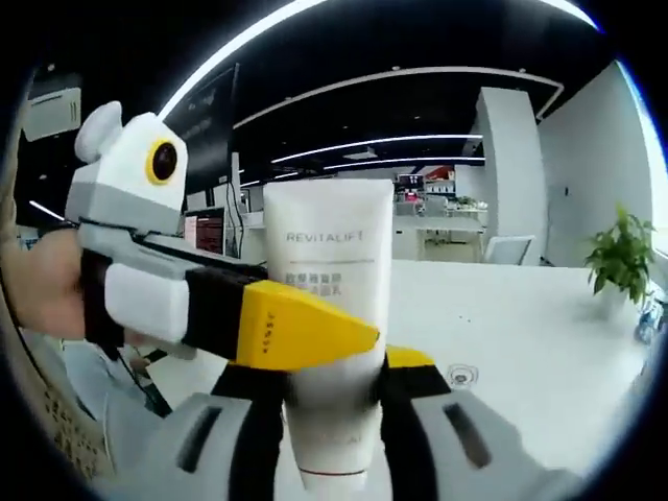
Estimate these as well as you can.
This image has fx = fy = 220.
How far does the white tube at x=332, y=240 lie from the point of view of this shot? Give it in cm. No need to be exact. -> 9
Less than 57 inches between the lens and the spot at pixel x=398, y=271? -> Yes
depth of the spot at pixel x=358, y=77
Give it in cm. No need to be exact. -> 218
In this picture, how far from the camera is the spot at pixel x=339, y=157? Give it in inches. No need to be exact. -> 222
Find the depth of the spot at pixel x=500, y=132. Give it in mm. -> 1713
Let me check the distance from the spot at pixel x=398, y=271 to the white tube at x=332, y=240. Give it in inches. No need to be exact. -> 39
